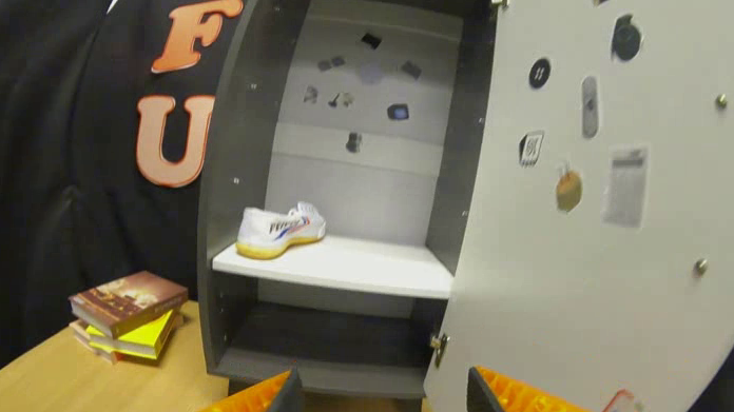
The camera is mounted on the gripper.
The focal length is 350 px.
the shoe cabinet near (x=249, y=157) z distance from camera: 507 millimetres
distance the surface at (x=420, y=404) to the surface at (x=366, y=320): 216 millimetres
the surface at (x=143, y=149) vs the surface at (x=366, y=320) closest: the surface at (x=366, y=320)
